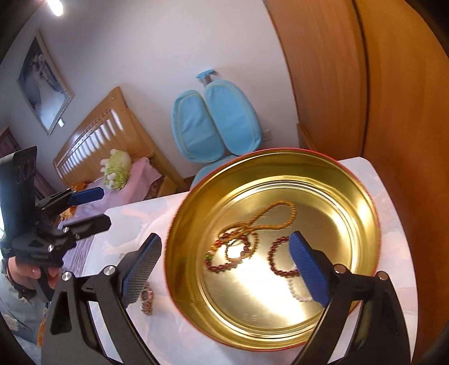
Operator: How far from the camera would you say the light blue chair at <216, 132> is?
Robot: 841mm, roughly.
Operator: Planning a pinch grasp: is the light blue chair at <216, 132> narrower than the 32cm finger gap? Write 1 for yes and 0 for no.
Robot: 1
